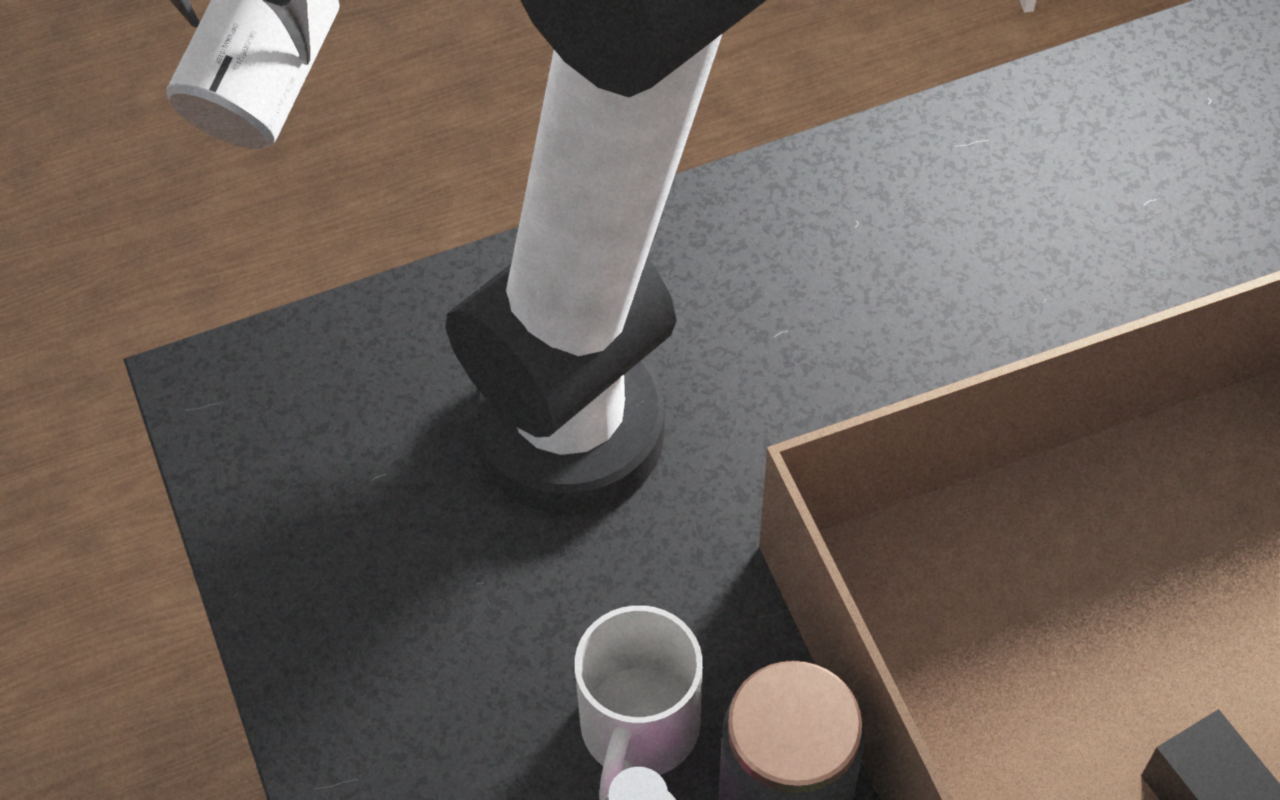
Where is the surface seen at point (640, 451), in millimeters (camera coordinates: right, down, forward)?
(0, 32, 1198)

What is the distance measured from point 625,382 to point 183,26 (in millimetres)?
1716

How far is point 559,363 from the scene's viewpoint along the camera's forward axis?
3.576 ft

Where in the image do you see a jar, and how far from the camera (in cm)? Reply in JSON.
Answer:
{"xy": [791, 737], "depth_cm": 101.1}

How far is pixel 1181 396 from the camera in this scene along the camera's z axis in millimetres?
1241

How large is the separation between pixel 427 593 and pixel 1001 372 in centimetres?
37.3

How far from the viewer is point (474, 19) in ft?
8.96

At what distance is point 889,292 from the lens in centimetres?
130.4

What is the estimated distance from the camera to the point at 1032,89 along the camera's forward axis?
1.40 meters

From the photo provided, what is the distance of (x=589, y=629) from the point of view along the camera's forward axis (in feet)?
3.55

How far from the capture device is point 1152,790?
1.11 metres

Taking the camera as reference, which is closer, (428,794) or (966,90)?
(428,794)

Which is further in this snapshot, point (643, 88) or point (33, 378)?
point (33, 378)

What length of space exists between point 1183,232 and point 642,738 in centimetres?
54.7

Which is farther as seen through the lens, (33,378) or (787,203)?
(33,378)

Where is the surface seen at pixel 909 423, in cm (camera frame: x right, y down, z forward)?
(15.8, 1.4, 112.9)

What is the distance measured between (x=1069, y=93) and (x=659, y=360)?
1.240 ft

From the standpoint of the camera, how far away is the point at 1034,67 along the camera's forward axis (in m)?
1.41
